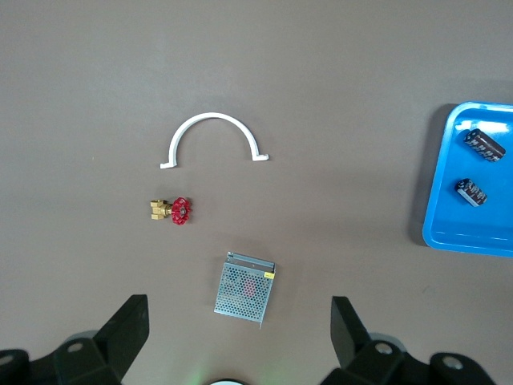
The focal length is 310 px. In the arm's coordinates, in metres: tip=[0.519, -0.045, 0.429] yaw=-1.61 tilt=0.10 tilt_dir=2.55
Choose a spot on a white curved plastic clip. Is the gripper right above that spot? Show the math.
White curved plastic clip: at (212, 115)
Spot straight below the gripper: (265, 189)
Offset right in the picture: about -0.092 m
Offset up in the picture: about 0.137 m
Picture right, in the arm's axes = (cos(yaw), sin(yaw)) = (cos(-1.61), sin(-1.61)) = (-0.039, -0.999)
Picture up, in the arm's axes = (-sin(yaw), cos(yaw)) = (0.999, -0.039)
Move = offset right * picture right + offset up * picture up = -0.092 * (-0.039, -0.999) + 0.137 * (0.999, -0.039) = (0.140, 0.087) m
New position = tip + move = (0.519, -0.045) + (0.140, 0.087) = (0.659, 0.042) m
Length of the move = sqrt(0.140^2 + 0.087^2) = 0.165 m
Lined up (within 0.02 m)? 0.165 >= 0.02, so no
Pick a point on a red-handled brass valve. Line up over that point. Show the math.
Red-handled brass valve: at (172, 210)
Spot straight below the gripper: (265, 189)
Offset right in the picture: about -0.169 m
Offset up in the picture: about -0.030 m
Picture right, in the arm's axes = (cos(yaw), sin(yaw)) = (cos(-1.61), sin(-1.61)) = (-0.039, -0.999)
Picture up, in the arm's axes = (-sin(yaw), cos(yaw)) = (0.999, -0.039)
Move = offset right * picture right + offset up * picture up = -0.169 * (-0.039, -0.999) + (-0.030) * (0.999, -0.039) = (-0.023, 0.170) m
New position = tip + move = (0.519, -0.045) + (-0.023, 0.170) = (0.496, 0.125) m
Length of the move = sqrt((-0.023)^2 + 0.170^2) = 0.172 m
Lined up before moving (within 0.02 m)? 0.172 >= 0.02, so no
